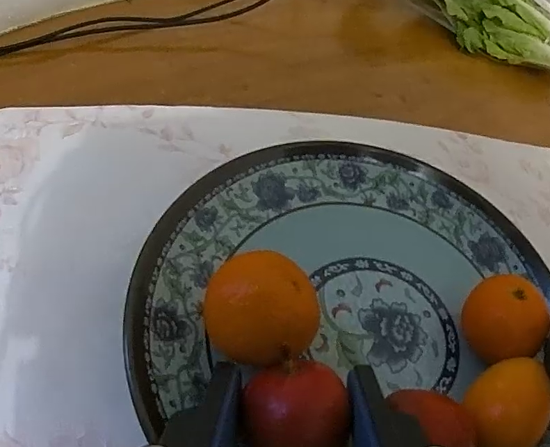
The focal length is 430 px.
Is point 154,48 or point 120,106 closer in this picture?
point 120,106

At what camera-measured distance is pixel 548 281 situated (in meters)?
0.16

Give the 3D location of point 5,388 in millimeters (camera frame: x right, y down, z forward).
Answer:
(-93, 53, 116)

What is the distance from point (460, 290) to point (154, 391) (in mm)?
128

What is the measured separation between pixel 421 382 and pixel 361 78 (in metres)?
0.23

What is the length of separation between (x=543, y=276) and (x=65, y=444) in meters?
0.20

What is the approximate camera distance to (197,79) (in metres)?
0.27

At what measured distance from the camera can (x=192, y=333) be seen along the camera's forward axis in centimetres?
13.4

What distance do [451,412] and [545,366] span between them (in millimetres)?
41

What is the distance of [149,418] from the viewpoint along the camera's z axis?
0.10 meters

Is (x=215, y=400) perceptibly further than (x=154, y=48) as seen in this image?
No

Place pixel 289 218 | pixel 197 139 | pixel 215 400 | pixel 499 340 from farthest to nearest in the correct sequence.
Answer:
pixel 197 139
pixel 289 218
pixel 499 340
pixel 215 400

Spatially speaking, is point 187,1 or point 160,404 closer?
point 160,404

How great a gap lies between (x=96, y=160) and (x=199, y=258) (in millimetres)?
88

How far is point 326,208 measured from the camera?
183 mm

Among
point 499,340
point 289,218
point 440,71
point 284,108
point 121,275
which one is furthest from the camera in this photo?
point 440,71

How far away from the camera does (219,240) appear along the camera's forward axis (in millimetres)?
159

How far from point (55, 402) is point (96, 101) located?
0.612ft

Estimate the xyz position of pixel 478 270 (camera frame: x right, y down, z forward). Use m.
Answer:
(0.091, 0.020, 0.175)

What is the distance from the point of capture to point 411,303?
160 mm

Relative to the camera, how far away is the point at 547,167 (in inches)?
10.22

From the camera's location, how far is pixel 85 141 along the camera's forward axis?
207 mm

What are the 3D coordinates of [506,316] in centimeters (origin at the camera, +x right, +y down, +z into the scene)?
(8.1, 3.1, 13.2)
